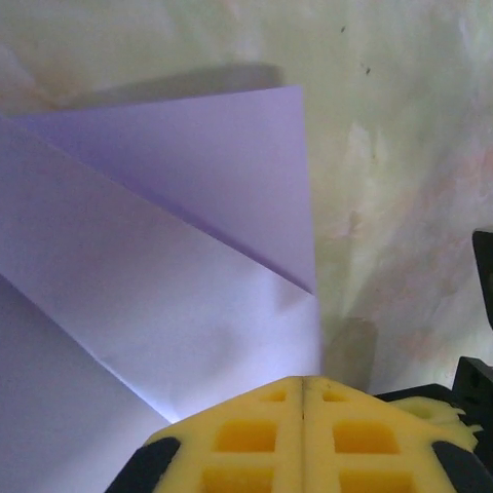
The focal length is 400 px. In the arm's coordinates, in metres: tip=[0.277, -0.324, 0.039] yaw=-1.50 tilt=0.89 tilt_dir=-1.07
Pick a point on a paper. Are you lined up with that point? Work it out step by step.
Paper: at (188, 318)
Spot straight below the gripper: (241, 344)
Offset right in the picture ≈ -0.016 m
Offset up in the picture ≈ 0.011 m
Picture right, in the arm's axes = (cos(yaw), sin(yaw)) = (cos(-1.50), sin(-1.50)) = (0.071, -0.997)
Picture up, in the arm's axes = (-sin(yaw), cos(yaw)) = (0.997, 0.071)
Move = offset right × picture right + offset up × picture up = -0.016 × (0.071, -0.997) + 0.011 × (0.997, 0.071) = (0.010, 0.017) m
New position = tip + move = (0.277, -0.324) + (0.010, 0.017) = (0.287, -0.307) m
Distance to move = √(0.010² + 0.017²) = 0.01972 m
Lined up (within 0.02 m)? 0.01972 < 0.02, so yes
